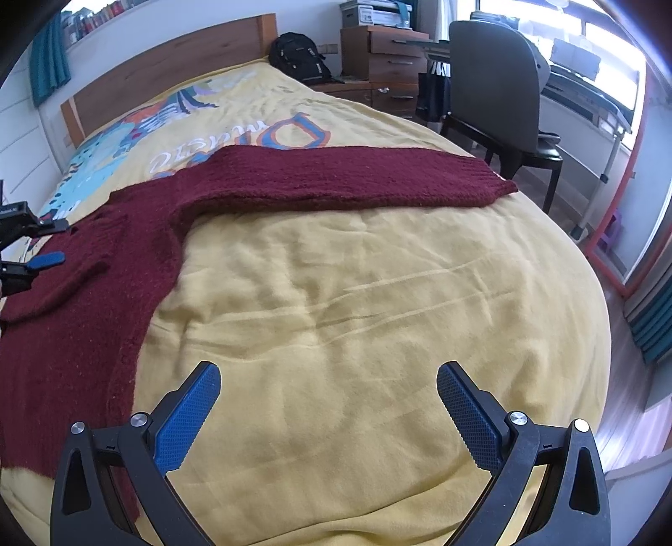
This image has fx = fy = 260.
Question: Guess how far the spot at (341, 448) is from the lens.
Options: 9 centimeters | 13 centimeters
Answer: 13 centimeters

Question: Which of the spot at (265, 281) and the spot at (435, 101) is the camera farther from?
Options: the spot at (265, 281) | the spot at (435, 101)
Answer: the spot at (435, 101)

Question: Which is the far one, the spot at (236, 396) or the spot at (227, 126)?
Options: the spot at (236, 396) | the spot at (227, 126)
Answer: the spot at (227, 126)

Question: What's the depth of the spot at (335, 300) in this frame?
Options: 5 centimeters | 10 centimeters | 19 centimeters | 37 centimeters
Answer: 19 centimeters

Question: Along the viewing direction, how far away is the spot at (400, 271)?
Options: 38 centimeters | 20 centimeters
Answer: 20 centimeters

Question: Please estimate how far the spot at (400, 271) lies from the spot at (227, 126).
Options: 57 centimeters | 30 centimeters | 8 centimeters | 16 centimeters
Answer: 57 centimeters

